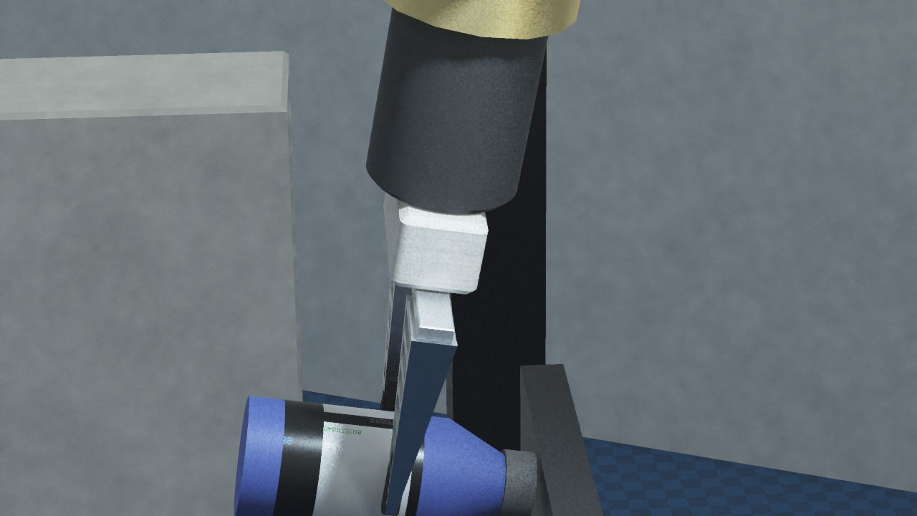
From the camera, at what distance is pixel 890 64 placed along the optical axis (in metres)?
2.709

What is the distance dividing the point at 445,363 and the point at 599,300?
83.93 inches

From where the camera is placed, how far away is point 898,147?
274.0 cm

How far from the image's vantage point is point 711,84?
2808 millimetres

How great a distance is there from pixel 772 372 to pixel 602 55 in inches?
18.47

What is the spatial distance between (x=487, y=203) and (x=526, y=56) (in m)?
0.061

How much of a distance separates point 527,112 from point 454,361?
85.0cm

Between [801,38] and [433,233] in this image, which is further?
[801,38]

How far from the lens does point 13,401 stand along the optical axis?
5.224ft

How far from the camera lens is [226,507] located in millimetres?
1633

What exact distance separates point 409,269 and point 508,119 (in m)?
0.069

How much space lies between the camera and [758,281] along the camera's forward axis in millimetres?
2874

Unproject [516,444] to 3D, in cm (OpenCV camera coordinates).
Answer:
(4.5, 14.4, 172.2)

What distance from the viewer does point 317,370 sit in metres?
3.188

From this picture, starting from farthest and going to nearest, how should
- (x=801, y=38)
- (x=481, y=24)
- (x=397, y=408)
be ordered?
(x=801, y=38) > (x=397, y=408) > (x=481, y=24)

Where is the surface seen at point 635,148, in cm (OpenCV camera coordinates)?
(22.8, -14.1, 287.8)

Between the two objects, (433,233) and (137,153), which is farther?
(137,153)

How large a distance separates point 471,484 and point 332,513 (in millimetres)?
59

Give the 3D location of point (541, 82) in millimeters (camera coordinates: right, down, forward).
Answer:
(60, -127, 1618)

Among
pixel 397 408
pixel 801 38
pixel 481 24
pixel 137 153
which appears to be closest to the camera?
pixel 481 24

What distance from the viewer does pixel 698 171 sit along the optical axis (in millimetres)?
2854

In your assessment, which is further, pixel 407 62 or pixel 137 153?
pixel 137 153

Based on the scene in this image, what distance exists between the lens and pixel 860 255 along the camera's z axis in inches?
110.56
